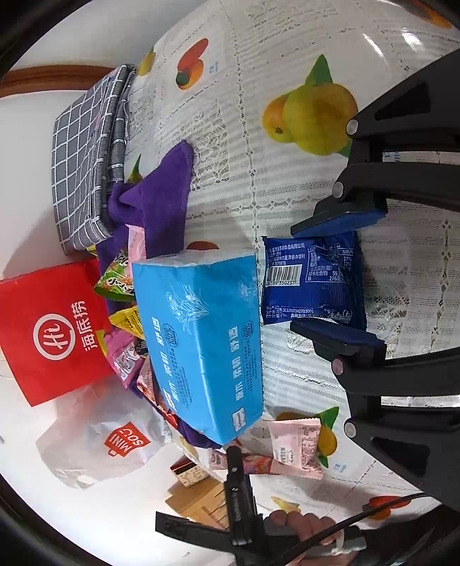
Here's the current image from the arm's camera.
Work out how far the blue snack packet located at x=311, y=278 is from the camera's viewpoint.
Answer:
10.8 cm.
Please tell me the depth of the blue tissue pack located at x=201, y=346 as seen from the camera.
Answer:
12.3 cm.
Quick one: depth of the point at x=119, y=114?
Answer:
22.9 cm.
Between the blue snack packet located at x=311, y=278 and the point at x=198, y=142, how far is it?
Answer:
15.0 cm.
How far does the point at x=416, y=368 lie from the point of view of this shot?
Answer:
4.0 cm.
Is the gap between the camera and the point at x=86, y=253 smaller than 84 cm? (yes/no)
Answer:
Yes.
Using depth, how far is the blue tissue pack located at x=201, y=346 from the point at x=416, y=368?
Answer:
10.9 cm.
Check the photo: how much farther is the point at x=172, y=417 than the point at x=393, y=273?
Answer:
17.3 cm.
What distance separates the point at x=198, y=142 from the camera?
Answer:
16.2 cm.
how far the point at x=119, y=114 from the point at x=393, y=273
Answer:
39.6 cm.
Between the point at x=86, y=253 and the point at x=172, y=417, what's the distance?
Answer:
34.3 cm.
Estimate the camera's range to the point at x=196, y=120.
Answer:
15.8 cm.
